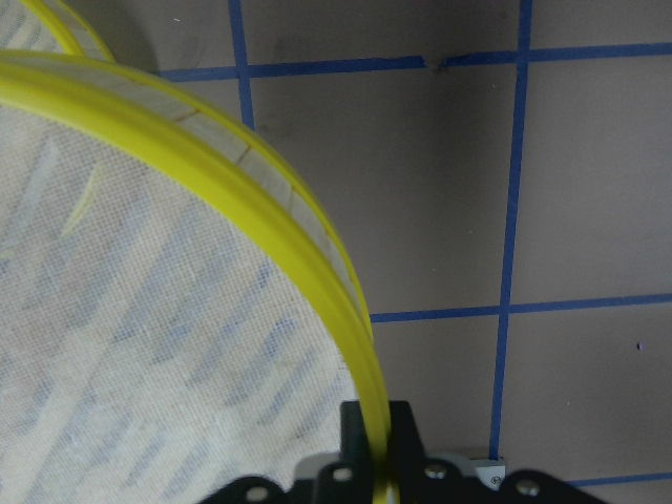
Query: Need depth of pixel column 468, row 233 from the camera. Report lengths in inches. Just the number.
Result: 18.1
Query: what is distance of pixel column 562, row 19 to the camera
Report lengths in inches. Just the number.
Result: 15.7
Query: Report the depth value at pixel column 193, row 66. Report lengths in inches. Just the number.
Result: 15.7
